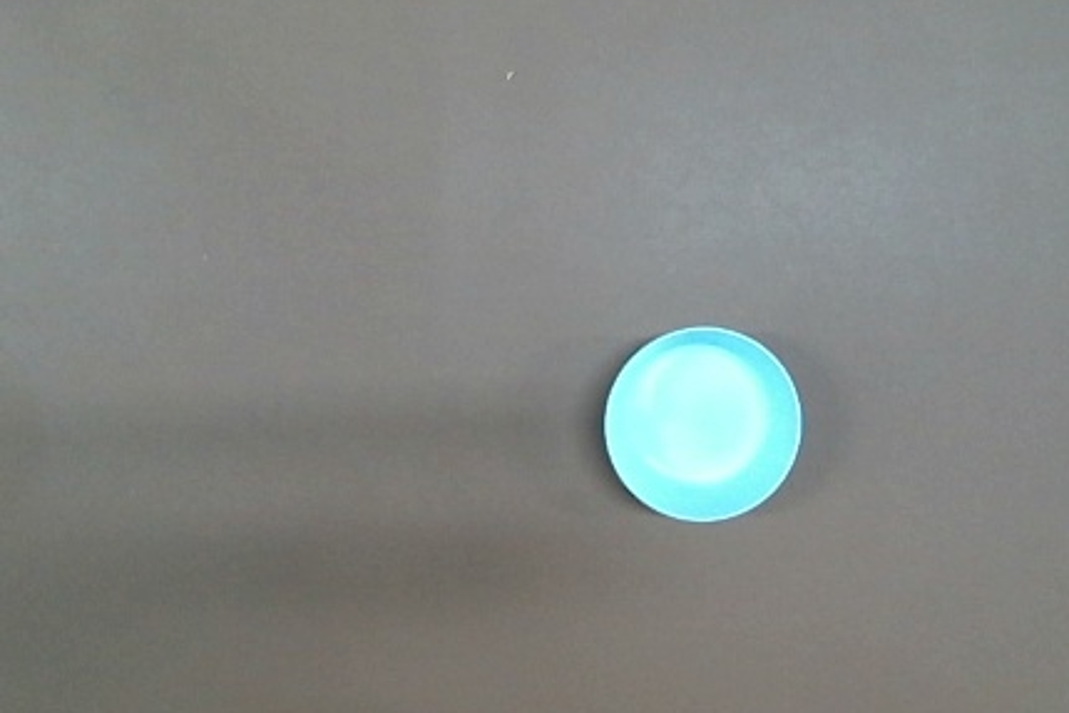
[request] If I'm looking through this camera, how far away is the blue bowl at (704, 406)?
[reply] roughly 0.621 m
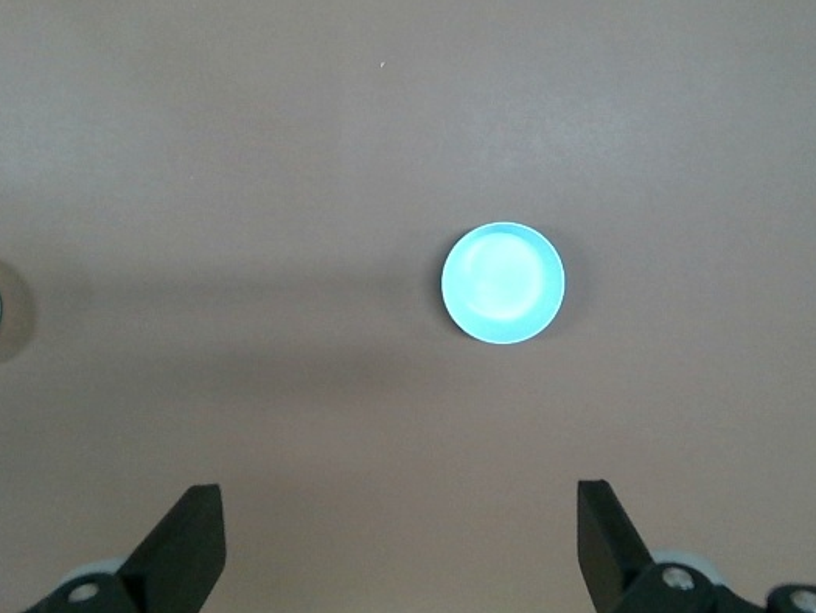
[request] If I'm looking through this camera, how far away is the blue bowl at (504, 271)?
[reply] roughly 0.622 m
